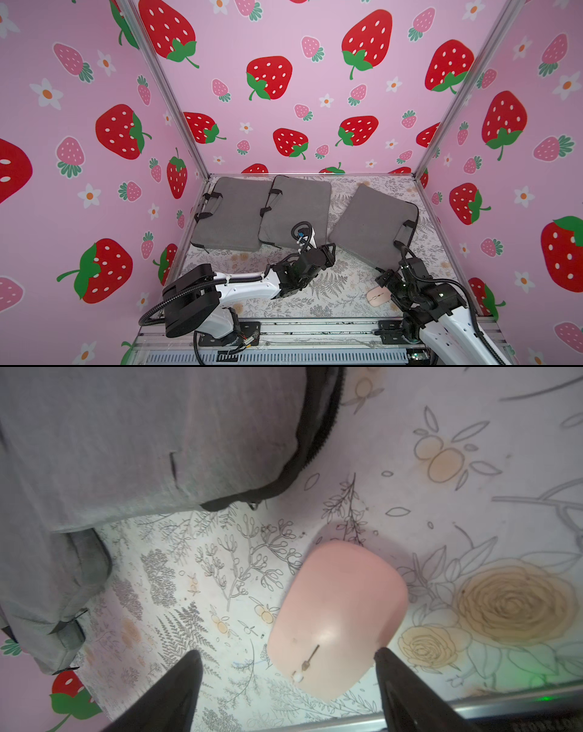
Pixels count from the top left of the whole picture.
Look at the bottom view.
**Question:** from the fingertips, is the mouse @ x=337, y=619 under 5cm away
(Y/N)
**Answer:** Y

